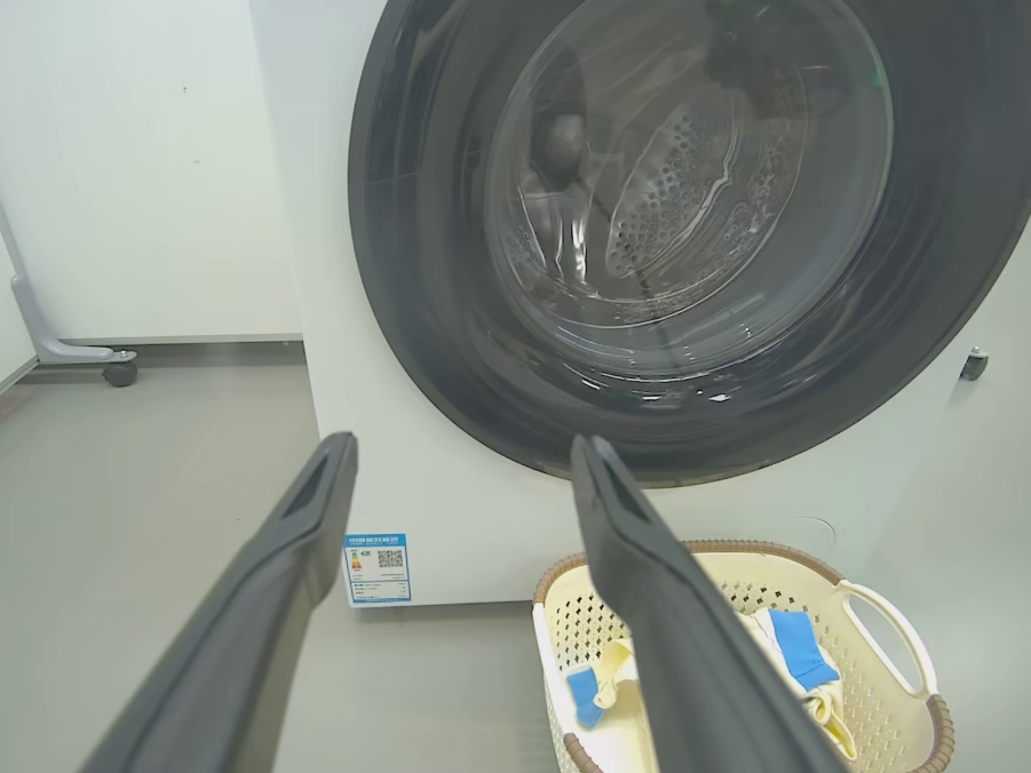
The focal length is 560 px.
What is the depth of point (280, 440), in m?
0.947
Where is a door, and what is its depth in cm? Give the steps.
Pixel: (417, 257)
Edge pixels: (351, 229), (1023, 229)
Apparent size = 1023 - 351 = 672 px
Physical size ≈ 47.5 cm
Distance from the camera = focal length · physical size / apparent size = 560 · 47.5 / 672 = 39.6 cm
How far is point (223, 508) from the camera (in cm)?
80.9
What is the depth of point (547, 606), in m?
0.502
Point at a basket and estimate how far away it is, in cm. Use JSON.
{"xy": [920, 748], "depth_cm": 38.5}
